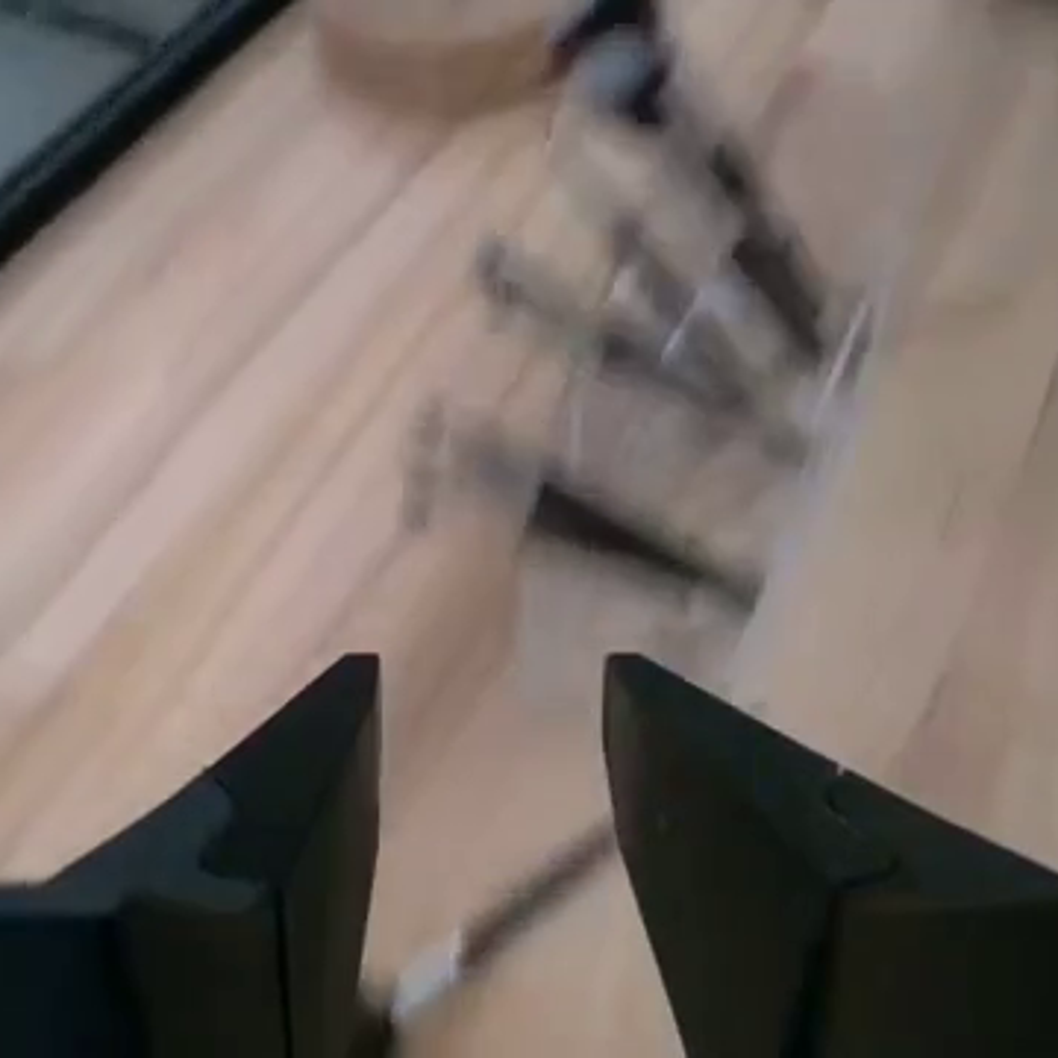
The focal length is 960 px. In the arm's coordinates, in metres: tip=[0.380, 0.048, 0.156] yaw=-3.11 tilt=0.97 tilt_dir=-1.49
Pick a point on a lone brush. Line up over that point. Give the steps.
Lone brush: pixel (489, 918)
Going straight down, the gripper lands at: (503, 984)
Gap right in the image: about -0.003 m
Gap up in the image: about 0.015 m
Image right, in the arm's axes = (cos(yaw), sin(yaw)) = (cos(-3.11), sin(-3.11)) = (-1.000, -0.032)
Image up, in the arm's axes = (-sin(yaw), cos(yaw)) = (0.032, -1.000)
Move = gap right * image right + gap up * image up = -0.003 * (-1.000, -0.032) + 0.015 * (0.032, -1.000) = (0.003, -0.015) m
New position = tip + move = (0.380, 0.048) + (0.003, -0.015) = (0.383, 0.033) m
Length of the move = sqrt(0.003^2 + (-0.015)^2) = 0.015 m
Already lined up (within 0.02 m)? 0.015 < 0.02, so yes
